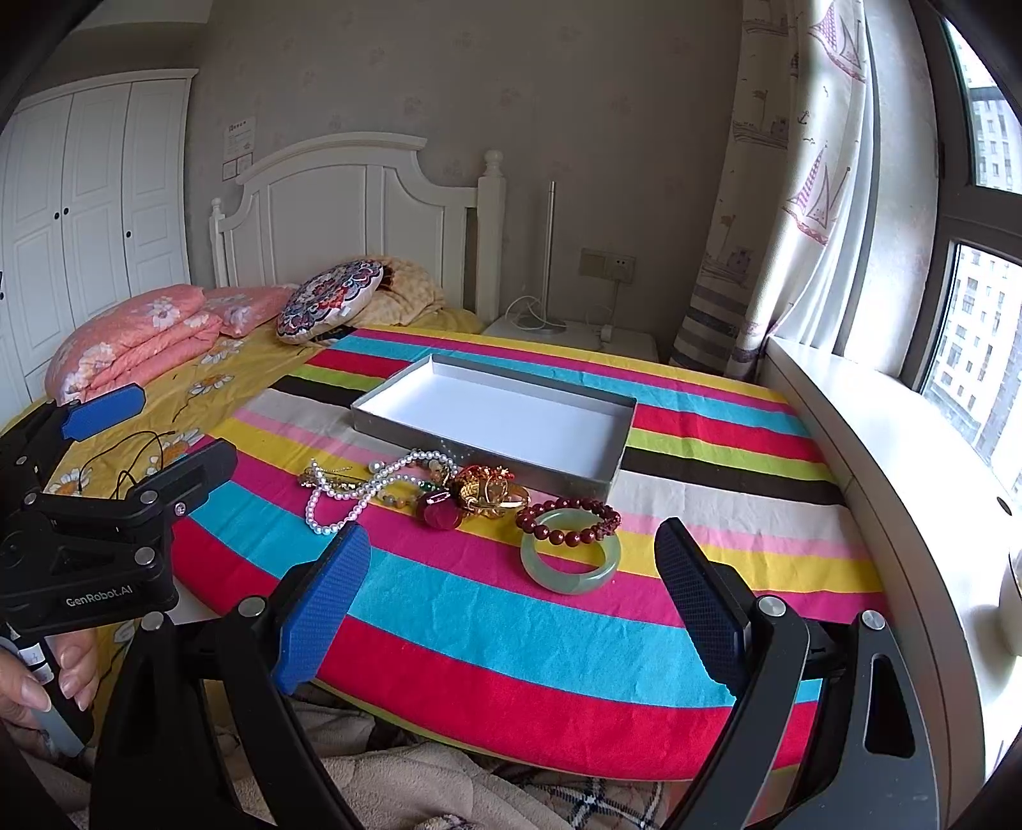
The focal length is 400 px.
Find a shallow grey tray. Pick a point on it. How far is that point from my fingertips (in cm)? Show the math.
Where the fingertips would meet: at (517, 531), depth ~ 12.9 cm
Shallow grey tray: at (382, 426), depth ~ 40.6 cm
Forward = object depth - fingertip depth = 40.6 - 12.9 = 27.7 cm
Right of the fingertips ~ -14.1 cm
Down from the fingertips ~ -3.3 cm
Distance = sqrt(forward**2 + right**2 + down**2) = sqrt(27.7**2 + (-14.1)**2 + (-3.3)**2) = 31.3 cm
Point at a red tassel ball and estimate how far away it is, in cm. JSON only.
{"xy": [441, 514], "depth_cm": 30.9}
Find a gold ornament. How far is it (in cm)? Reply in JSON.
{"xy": [485, 493], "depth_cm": 32.6}
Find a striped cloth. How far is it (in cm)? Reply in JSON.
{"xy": [511, 613], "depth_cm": 25.5}
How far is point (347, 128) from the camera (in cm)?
109.1
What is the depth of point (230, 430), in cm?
41.6
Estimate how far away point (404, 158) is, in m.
1.086
